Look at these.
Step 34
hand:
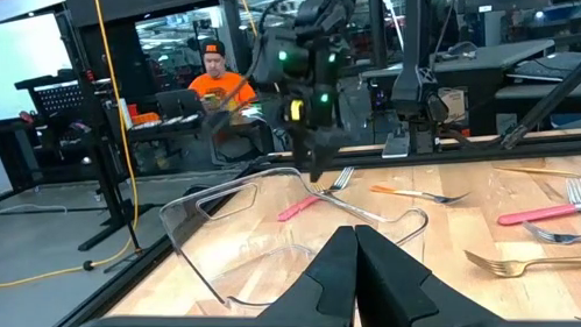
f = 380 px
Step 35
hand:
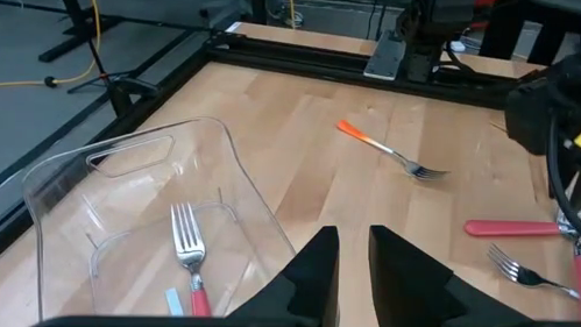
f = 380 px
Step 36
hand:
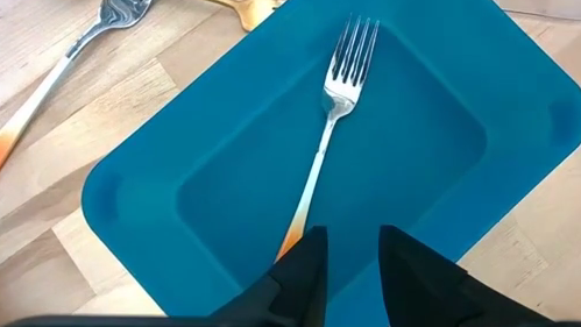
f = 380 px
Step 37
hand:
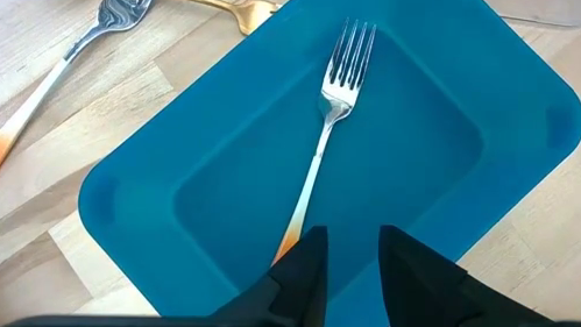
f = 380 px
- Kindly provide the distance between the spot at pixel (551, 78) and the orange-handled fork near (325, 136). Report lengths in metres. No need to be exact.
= 0.1
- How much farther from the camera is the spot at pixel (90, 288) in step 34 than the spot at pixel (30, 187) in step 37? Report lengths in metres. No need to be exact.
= 2.0
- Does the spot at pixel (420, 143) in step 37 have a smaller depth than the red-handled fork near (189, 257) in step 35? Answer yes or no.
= yes
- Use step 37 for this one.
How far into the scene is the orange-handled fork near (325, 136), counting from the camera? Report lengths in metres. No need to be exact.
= 0.2
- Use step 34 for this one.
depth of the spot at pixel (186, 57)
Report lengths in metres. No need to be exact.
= 3.7
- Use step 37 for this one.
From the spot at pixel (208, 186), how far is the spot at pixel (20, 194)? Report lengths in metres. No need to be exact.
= 0.1
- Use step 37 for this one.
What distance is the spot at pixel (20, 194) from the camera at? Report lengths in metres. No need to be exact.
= 0.2
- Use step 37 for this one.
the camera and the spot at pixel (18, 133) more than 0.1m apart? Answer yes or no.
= yes
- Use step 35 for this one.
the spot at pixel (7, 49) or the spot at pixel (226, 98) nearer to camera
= spot at pixel (226, 98)
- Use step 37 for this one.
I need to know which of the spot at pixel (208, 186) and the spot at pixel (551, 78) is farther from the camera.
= spot at pixel (208, 186)
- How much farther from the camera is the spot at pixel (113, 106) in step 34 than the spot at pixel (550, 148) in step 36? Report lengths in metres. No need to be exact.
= 2.2
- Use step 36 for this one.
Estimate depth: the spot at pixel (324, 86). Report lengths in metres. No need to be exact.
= 0.2
